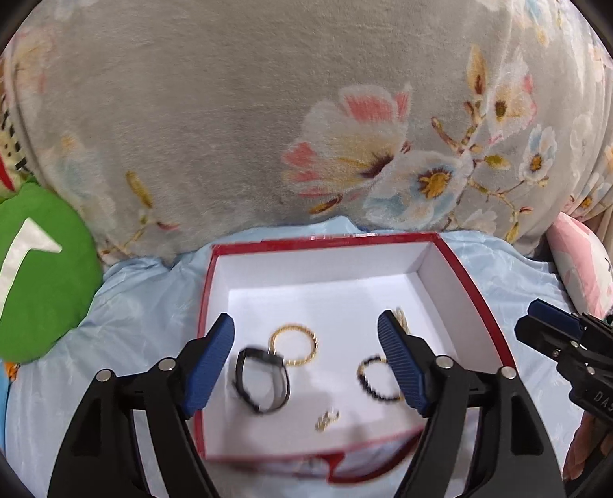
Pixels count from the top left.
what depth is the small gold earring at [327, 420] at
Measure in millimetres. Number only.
219
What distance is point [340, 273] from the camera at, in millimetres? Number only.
359
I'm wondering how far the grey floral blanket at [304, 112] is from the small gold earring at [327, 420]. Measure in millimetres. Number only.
358
